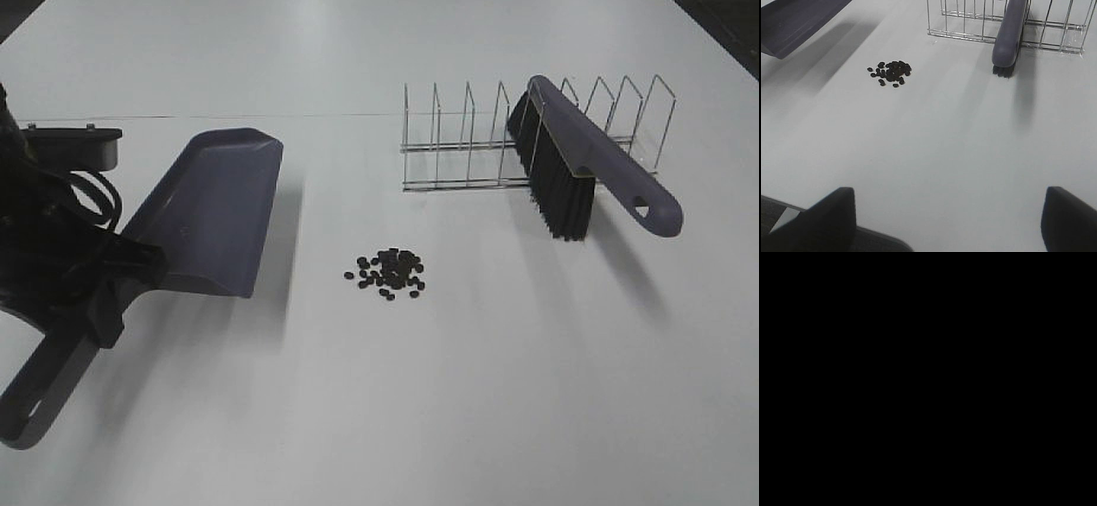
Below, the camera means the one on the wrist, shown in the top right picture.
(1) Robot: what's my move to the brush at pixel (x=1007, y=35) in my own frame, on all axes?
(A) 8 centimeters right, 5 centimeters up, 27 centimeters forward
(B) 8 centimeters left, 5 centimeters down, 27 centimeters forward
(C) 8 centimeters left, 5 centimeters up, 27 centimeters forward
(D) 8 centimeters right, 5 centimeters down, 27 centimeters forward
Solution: A
